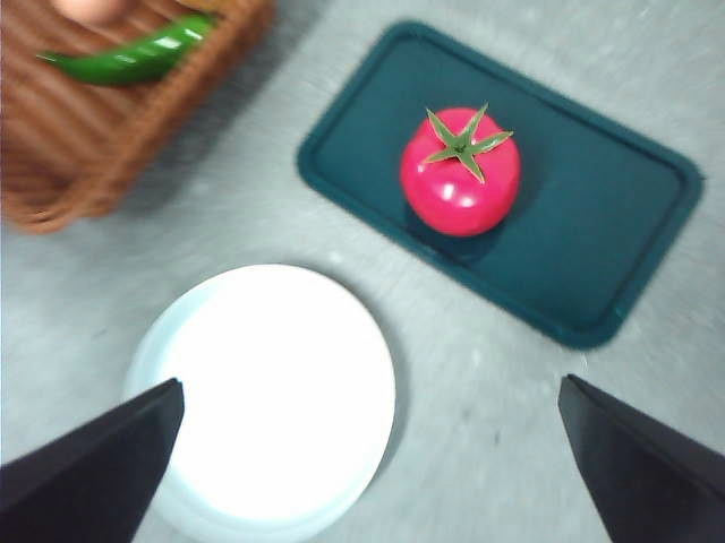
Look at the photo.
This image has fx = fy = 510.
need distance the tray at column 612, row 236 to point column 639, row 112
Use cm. 10.3
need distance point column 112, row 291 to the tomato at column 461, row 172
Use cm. 28.0
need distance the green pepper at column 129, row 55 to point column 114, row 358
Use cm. 23.2
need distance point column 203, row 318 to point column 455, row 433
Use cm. 19.9
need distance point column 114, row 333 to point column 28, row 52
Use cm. 26.4
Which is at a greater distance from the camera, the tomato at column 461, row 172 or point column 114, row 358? point column 114, row 358
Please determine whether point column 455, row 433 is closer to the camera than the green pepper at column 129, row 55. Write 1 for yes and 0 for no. 1
